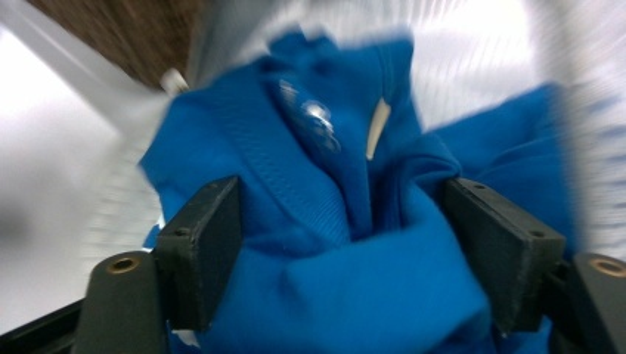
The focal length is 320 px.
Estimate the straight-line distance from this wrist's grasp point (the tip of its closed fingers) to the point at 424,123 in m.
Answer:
0.080

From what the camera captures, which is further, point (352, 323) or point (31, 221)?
point (31, 221)

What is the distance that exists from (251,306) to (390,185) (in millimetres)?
55

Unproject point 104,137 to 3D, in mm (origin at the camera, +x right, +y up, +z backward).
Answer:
(-116, 22, -177)

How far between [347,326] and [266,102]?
0.217 feet

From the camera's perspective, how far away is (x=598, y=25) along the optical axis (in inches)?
7.98

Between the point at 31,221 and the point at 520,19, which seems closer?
the point at 31,221

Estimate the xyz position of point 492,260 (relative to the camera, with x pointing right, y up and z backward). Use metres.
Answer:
(0.042, -0.020, -0.074)

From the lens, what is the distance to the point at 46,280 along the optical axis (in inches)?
5.13

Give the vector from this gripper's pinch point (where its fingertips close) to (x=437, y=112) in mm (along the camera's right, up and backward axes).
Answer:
(58, 40, -57)

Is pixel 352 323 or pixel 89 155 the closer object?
pixel 352 323

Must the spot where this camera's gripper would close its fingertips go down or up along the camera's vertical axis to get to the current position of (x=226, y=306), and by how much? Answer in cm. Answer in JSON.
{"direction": "down", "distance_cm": 2.3}

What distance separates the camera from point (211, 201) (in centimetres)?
7.7

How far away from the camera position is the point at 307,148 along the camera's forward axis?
3.82 inches

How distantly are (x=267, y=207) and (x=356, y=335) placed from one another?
0.134ft

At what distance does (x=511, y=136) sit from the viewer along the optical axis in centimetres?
12.4

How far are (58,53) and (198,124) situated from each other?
21.6 cm

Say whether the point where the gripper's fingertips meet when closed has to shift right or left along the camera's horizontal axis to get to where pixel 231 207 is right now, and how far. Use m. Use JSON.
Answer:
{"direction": "left", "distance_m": 0.030}

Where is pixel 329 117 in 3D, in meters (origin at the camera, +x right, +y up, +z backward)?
(0.005, 0.017, -0.093)

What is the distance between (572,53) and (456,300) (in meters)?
0.198

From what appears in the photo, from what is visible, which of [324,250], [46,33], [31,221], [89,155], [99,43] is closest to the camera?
[324,250]

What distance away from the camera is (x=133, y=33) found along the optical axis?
16.7cm

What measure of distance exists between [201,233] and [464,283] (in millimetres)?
59

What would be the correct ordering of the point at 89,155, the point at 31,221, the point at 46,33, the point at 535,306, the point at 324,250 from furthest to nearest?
the point at 46,33
the point at 89,155
the point at 31,221
the point at 324,250
the point at 535,306

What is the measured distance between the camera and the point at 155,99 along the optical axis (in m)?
0.193

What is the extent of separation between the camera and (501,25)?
210 millimetres

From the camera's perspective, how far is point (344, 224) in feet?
0.302
